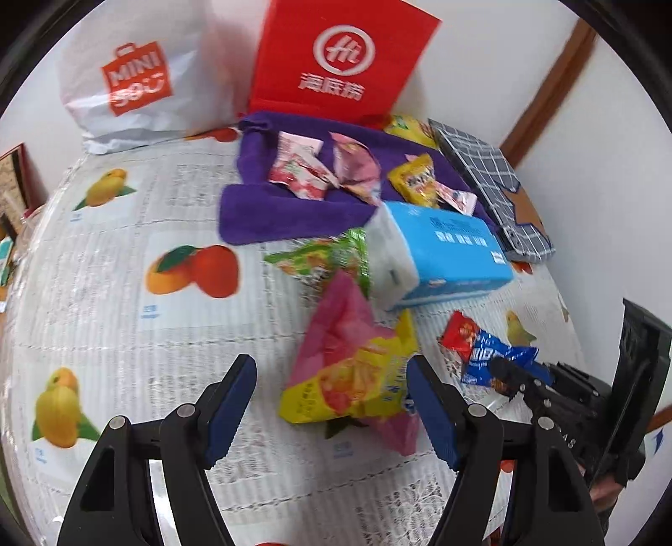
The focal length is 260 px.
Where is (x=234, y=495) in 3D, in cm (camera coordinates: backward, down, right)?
(-11.9, 13.1, -6.2)

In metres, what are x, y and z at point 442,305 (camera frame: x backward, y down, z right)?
(-0.256, 0.014, 0.118)

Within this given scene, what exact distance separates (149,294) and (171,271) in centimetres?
2.7

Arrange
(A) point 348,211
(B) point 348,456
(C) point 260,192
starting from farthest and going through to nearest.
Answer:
(A) point 348,211, (C) point 260,192, (B) point 348,456

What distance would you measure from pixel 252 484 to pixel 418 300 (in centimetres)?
19.9

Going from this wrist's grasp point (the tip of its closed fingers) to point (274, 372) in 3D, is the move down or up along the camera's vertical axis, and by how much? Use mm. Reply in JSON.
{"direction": "down", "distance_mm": 22}

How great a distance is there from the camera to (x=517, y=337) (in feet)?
0.90

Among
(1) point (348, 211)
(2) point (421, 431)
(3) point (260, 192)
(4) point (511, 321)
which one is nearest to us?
(2) point (421, 431)

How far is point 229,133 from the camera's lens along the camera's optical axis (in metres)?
0.30

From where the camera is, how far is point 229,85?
257 millimetres

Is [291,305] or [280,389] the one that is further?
[291,305]

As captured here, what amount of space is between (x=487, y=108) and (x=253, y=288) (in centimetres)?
70.7

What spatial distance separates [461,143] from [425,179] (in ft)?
0.97

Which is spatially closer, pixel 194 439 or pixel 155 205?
pixel 194 439

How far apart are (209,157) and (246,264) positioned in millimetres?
175

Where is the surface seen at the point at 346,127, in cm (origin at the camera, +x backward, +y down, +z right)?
(-34.2, -25.4, 2.3)

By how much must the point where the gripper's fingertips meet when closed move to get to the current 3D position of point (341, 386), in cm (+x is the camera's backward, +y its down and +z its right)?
(-1.1, 2.0, 0.6)

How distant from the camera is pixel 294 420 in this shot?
14.8 centimetres

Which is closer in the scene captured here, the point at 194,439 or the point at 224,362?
the point at 194,439

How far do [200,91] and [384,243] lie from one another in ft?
0.98

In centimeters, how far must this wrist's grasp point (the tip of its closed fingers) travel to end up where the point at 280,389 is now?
6.1

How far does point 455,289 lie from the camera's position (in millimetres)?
220

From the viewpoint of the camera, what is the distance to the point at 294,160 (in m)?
0.25

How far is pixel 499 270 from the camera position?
9.08 inches

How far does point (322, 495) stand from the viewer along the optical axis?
0.14 m

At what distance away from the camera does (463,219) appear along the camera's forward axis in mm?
246

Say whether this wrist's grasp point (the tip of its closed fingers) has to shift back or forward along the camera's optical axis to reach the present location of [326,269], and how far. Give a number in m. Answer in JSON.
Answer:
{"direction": "forward", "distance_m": 0.048}
